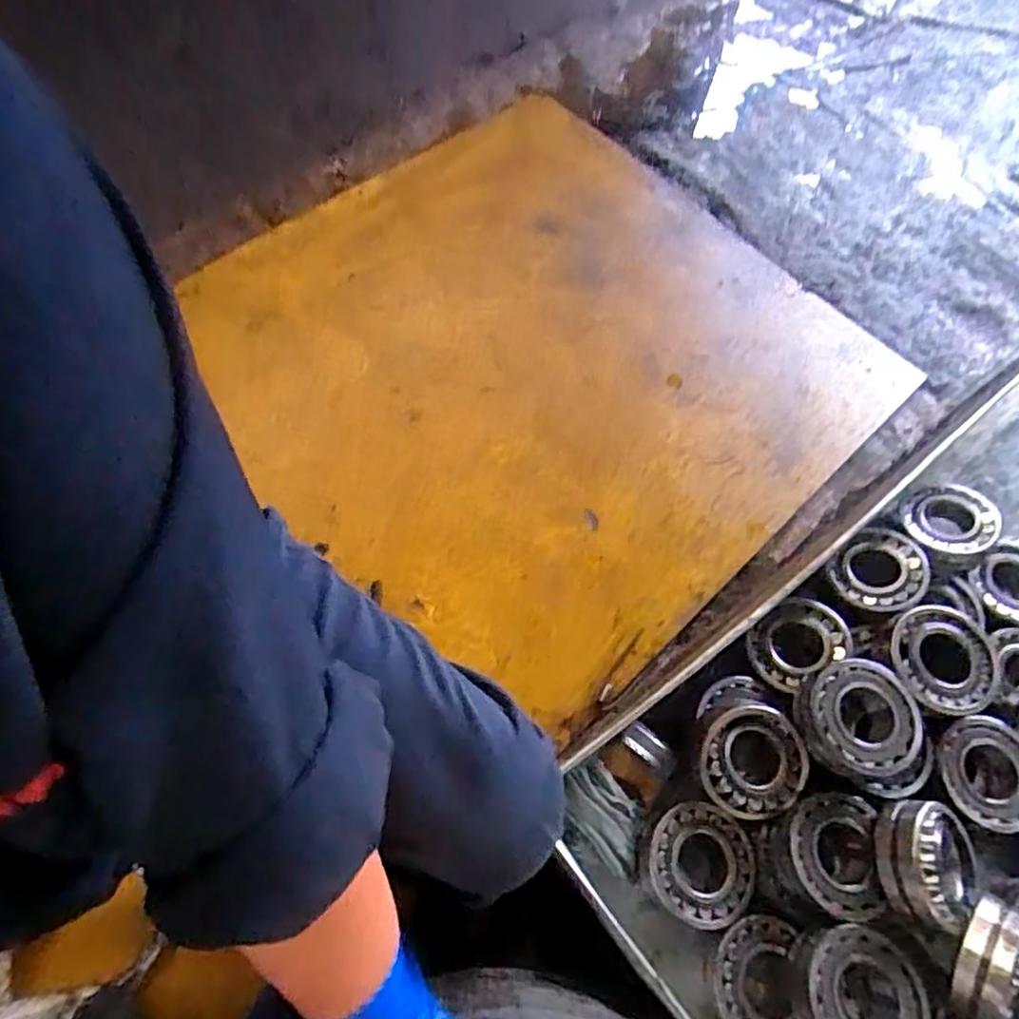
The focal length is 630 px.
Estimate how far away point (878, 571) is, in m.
0.781
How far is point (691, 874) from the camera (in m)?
0.651
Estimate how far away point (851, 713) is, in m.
0.656
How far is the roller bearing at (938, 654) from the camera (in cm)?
69.7
